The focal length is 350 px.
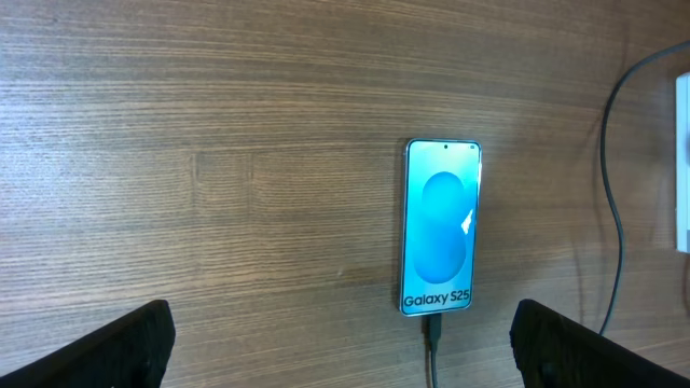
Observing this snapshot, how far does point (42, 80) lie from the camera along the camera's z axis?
0.205 meters

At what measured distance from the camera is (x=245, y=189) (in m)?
0.248

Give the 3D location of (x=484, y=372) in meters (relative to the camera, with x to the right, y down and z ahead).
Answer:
(0.135, 0.172, 0.336)

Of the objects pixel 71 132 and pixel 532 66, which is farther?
pixel 532 66

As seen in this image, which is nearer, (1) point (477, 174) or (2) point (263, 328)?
(2) point (263, 328)

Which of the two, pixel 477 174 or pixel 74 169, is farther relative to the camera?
pixel 477 174

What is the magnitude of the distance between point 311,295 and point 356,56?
0.187 meters

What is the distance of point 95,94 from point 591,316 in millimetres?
494

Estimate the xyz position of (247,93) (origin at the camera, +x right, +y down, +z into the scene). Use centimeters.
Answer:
(-6.8, -7.1, 24.3)

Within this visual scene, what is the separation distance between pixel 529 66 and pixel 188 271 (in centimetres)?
33.5

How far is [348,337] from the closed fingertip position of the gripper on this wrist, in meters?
0.207

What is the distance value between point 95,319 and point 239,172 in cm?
13.3

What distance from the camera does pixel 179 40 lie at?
0.742 feet

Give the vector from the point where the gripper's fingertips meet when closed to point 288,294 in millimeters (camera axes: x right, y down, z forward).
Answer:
(-43, 42, 170)

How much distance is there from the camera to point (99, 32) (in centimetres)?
21.2

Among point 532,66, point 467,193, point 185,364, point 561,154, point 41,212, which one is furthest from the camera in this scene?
point 561,154

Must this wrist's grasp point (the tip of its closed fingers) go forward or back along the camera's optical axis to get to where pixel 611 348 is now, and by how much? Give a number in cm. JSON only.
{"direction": "back", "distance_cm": 3.0}

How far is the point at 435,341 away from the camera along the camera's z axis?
30.9cm

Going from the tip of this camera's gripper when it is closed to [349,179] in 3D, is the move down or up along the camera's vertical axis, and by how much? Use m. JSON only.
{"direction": "up", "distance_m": 0.046}

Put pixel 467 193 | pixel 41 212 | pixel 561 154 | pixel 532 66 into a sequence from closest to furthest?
pixel 41 212 < pixel 467 193 < pixel 532 66 < pixel 561 154

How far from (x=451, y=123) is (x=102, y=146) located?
0.843 feet

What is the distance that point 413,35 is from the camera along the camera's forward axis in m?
0.278

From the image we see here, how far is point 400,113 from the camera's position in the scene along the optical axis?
281 mm

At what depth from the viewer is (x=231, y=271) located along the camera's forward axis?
0.822 feet

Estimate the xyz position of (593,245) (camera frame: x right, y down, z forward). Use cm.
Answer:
(26.3, 5.3, 36.7)

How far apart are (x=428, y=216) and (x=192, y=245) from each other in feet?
0.596

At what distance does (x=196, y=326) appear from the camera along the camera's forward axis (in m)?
0.246
